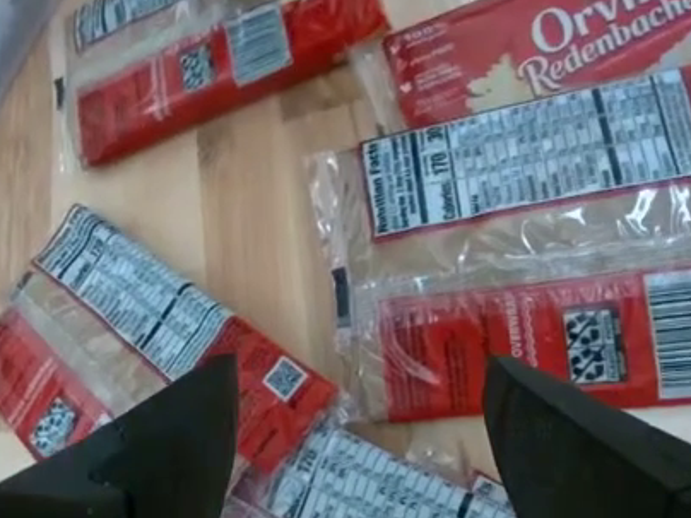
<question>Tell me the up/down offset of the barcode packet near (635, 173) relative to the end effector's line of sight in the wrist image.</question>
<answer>up 2.7 centimeters</answer>
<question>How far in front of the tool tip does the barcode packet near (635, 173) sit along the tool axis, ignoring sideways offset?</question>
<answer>8.3 centimeters</answer>
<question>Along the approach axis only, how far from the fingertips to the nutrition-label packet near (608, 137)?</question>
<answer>9.3 centimeters</answer>
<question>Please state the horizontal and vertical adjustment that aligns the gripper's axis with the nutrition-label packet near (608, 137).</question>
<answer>right 8.9 centimeters; up 3.8 centimeters</answer>
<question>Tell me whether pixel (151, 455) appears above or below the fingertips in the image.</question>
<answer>below</answer>
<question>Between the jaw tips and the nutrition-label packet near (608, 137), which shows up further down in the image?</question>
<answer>the jaw tips</answer>
